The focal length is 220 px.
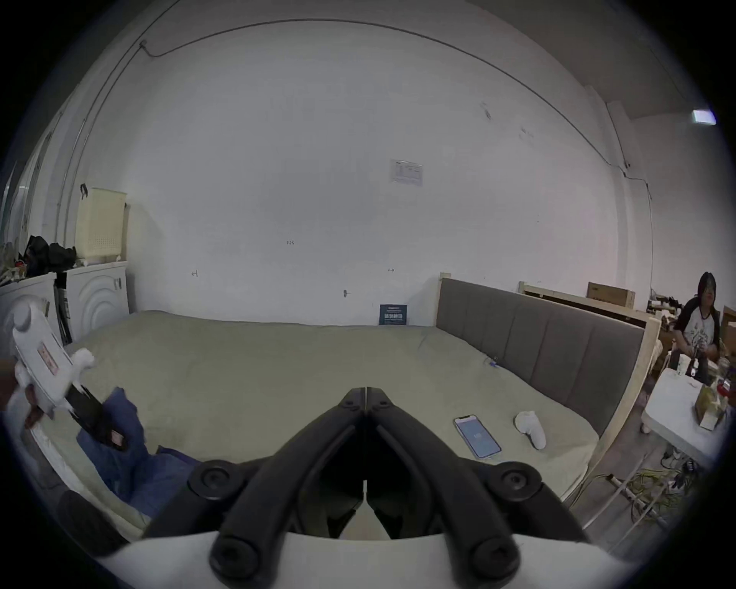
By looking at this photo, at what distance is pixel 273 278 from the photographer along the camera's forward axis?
1.201m

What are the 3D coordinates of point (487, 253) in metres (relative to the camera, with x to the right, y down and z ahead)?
(0.891, -0.310, 1.455)

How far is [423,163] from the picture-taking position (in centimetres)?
125.2

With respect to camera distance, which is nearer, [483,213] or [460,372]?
[460,372]

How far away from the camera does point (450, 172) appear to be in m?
1.297

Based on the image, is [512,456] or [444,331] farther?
[444,331]

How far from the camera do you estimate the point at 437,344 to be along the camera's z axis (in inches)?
38.52

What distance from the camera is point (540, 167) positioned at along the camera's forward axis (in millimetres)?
1445

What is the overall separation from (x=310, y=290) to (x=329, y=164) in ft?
2.539

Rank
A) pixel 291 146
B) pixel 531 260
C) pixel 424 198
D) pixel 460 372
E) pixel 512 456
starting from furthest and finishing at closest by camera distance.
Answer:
pixel 531 260
pixel 424 198
pixel 291 146
pixel 460 372
pixel 512 456

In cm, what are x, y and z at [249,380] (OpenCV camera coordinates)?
(-36.6, 26.4, 57.5)

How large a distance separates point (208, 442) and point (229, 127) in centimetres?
164.3

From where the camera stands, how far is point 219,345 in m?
0.780

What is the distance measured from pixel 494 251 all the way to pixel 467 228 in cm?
30.3

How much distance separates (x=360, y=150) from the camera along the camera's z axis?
3.818ft

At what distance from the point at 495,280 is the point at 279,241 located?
5.081 feet

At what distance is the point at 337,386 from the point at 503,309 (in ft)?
2.229

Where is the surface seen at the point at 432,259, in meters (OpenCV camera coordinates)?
(0.425, -0.234, 1.375)

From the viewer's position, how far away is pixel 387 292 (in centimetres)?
135.3

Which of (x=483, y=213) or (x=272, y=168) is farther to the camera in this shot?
(x=483, y=213)

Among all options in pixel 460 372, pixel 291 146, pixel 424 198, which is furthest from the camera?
pixel 424 198

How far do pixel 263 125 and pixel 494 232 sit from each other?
1786 millimetres

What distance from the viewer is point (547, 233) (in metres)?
1.573
